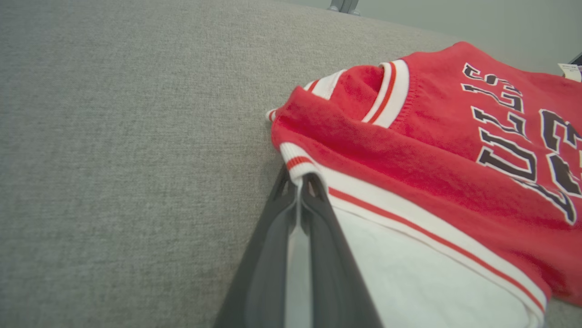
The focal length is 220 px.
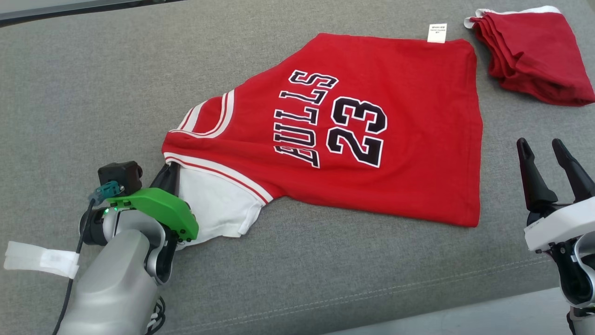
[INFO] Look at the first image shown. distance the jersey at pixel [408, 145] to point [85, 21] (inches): 10
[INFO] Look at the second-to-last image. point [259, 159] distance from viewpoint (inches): 5
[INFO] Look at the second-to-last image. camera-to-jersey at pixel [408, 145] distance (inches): 5
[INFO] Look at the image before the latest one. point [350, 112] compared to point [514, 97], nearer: point [350, 112]
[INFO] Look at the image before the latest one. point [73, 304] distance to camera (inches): 3
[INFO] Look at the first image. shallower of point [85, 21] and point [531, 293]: point [531, 293]
